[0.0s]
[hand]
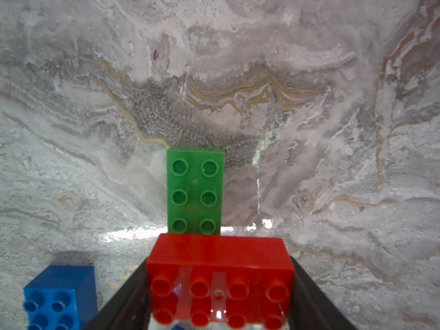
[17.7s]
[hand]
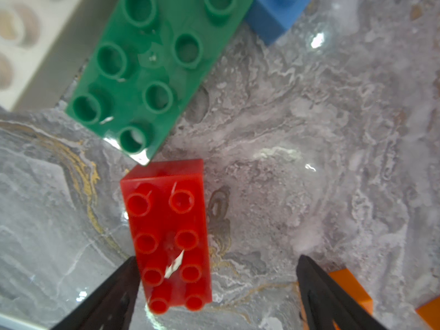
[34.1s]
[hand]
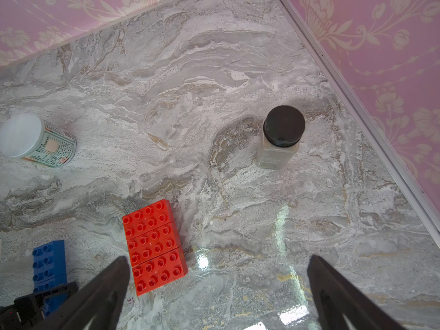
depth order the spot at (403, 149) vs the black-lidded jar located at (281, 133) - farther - The spot at (403, 149)
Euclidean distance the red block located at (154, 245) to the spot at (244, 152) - 18.6 centimetres
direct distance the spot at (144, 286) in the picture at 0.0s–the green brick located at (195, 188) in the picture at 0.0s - 4.7 centimetres
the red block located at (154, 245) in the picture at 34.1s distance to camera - 24.5 centimetres
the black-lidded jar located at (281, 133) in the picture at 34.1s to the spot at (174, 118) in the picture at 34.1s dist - 20.9 centimetres
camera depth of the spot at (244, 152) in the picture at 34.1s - 30.9 centimetres
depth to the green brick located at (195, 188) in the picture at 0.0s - 10.2 centimetres
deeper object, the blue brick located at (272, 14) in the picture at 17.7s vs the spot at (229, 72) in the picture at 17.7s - The spot at (229, 72) in the picture at 17.7s
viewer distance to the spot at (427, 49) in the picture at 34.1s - 24.6 centimetres
